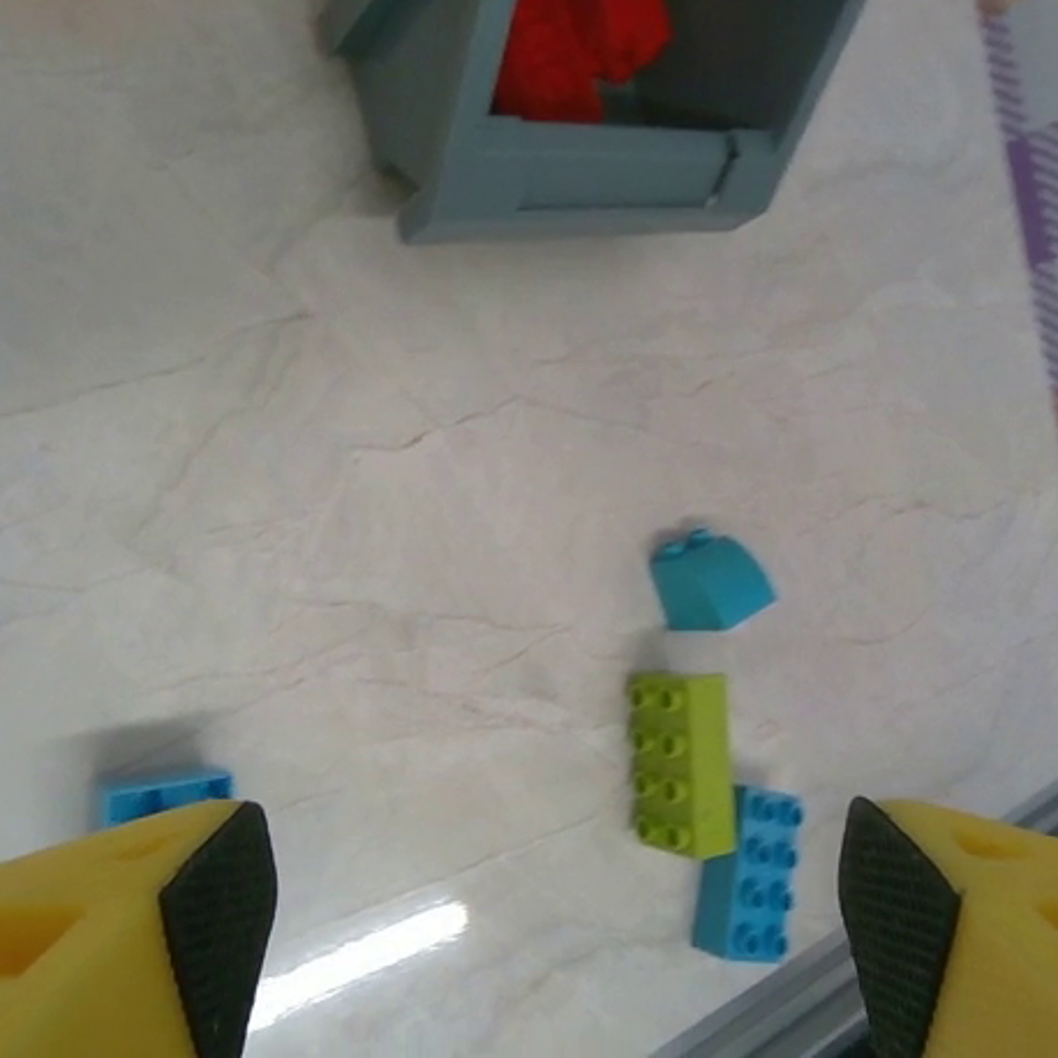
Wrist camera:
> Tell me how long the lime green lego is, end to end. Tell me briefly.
It comes to about 6.2 cm.
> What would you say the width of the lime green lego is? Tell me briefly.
About 3.5 cm across.
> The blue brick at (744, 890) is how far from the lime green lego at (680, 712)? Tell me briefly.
Best guess: 7.8 cm.
